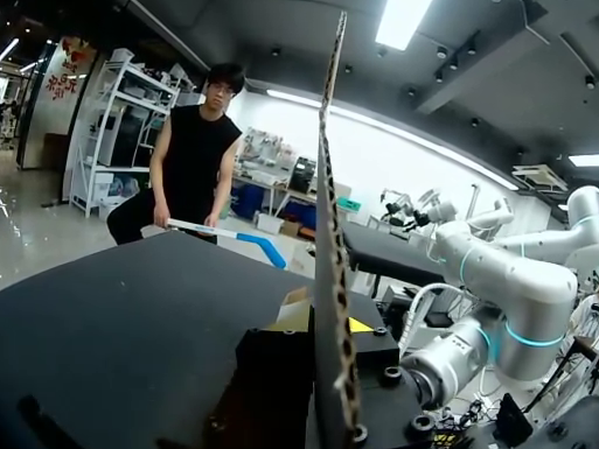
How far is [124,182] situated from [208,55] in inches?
119.05

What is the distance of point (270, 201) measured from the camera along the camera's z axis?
15.276ft

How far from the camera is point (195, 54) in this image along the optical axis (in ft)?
11.661

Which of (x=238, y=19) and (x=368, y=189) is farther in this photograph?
(x=368, y=189)

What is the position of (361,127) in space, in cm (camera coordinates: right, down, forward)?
(125.2, -200.2, 469.2)

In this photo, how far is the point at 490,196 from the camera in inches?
182.06

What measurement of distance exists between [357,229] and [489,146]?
4.462 m

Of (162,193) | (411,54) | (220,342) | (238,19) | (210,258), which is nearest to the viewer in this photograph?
(220,342)

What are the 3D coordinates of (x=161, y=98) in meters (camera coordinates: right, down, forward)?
(-2.033, -1.784, 2.823)

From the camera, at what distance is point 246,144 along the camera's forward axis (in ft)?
16.265

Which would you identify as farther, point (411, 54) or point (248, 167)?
point (248, 167)

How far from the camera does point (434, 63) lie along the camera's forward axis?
8.645 feet

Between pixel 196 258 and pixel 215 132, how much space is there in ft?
2.849

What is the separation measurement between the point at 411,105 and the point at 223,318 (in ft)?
16.421

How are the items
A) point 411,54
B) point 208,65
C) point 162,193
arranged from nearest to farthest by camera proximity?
point 162,193 < point 411,54 < point 208,65

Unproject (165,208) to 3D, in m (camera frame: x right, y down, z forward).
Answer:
(-0.640, -0.073, 1.048)

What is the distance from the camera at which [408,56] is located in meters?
2.766

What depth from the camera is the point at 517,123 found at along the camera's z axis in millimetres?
2904

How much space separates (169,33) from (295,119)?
3114 mm

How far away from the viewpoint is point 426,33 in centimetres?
204.4

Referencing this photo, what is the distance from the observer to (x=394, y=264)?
127.2 centimetres

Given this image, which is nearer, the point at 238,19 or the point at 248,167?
the point at 238,19

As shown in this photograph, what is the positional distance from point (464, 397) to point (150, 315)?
6.229 ft
